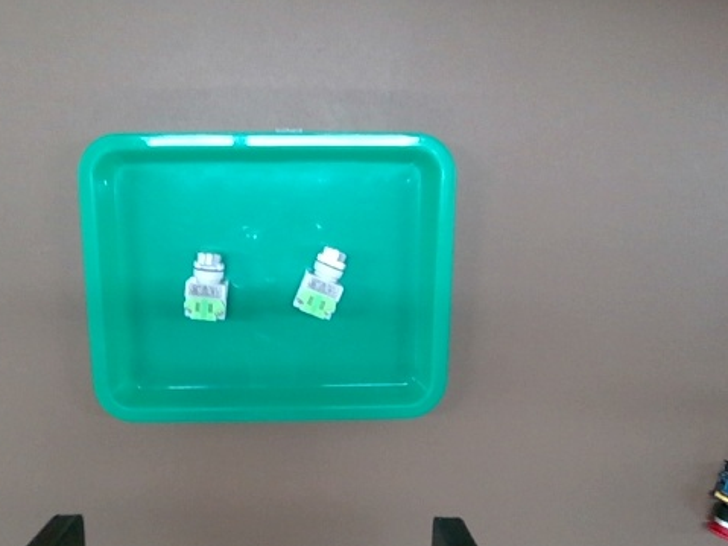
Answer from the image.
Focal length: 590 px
- the green tray at column 260, row 201 physical width: 33.0 cm
- the green tray at column 260, row 201 distance from viewpoint: 54.9 cm
